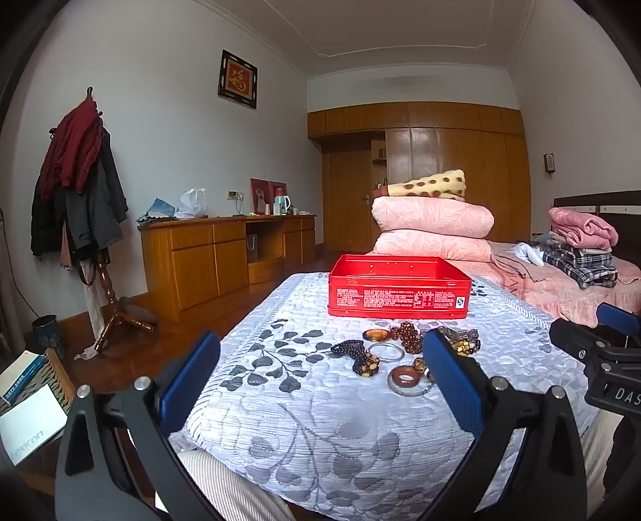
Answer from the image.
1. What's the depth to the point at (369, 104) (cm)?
Close to 335.6 cm.
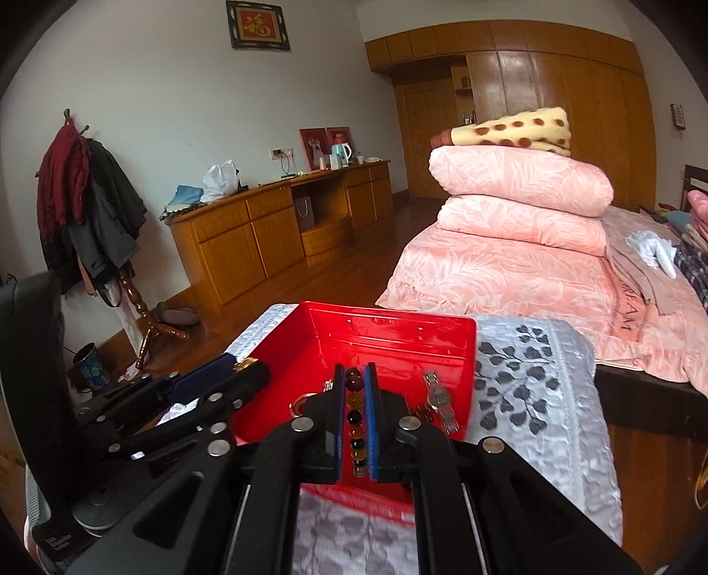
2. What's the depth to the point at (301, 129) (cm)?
Close to 221.1 cm.
